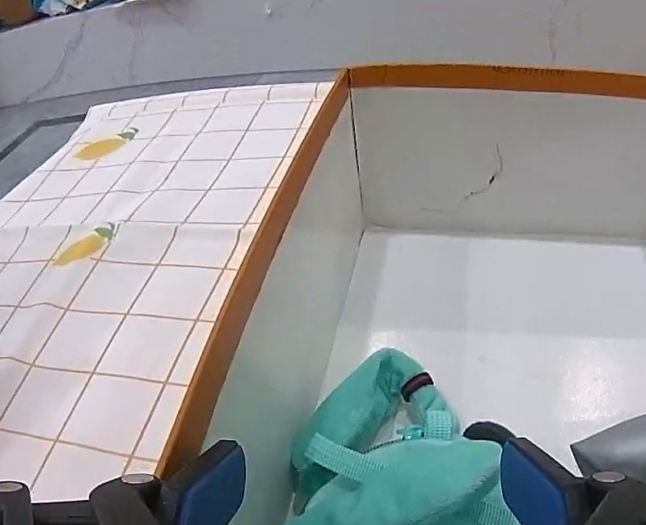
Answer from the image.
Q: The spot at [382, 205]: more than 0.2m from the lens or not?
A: yes
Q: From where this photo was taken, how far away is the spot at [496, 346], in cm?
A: The depth is 28.2cm.
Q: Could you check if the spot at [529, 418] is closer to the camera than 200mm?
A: no
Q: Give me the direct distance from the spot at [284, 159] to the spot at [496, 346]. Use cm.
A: My estimate is 24.8cm.
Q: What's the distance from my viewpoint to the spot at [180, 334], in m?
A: Looks like 0.323m.
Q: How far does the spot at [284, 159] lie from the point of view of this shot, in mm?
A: That's 465mm.
